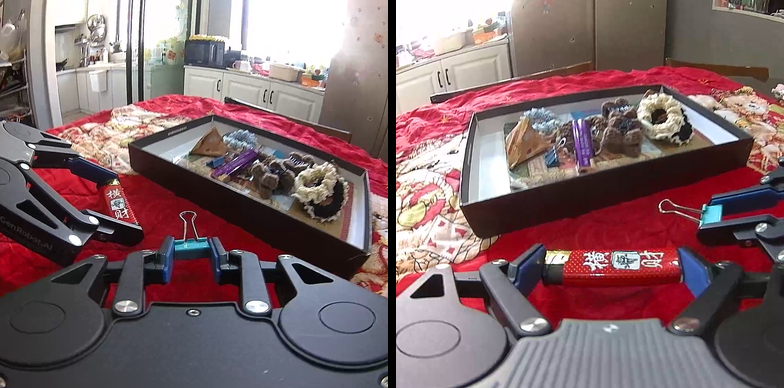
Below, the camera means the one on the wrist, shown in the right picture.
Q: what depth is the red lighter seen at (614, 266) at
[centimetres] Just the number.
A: 14.1
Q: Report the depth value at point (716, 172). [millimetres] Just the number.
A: 274
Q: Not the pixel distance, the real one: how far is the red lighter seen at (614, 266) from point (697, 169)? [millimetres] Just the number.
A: 167
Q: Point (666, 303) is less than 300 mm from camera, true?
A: yes
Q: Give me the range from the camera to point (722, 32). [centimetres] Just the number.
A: 104.7
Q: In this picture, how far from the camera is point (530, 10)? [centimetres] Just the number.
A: 107.4
